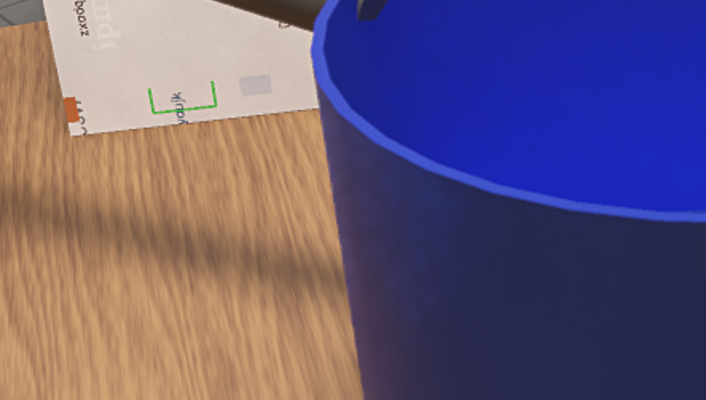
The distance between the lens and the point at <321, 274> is 545 mm.
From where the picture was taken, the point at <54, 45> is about 627 mm away.
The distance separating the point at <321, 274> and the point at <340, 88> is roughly 116 mm.
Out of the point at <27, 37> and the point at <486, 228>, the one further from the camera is the point at <27, 37>.
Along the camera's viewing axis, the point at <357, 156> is 383 mm out.
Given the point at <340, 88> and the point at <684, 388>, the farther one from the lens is the point at <340, 88>.
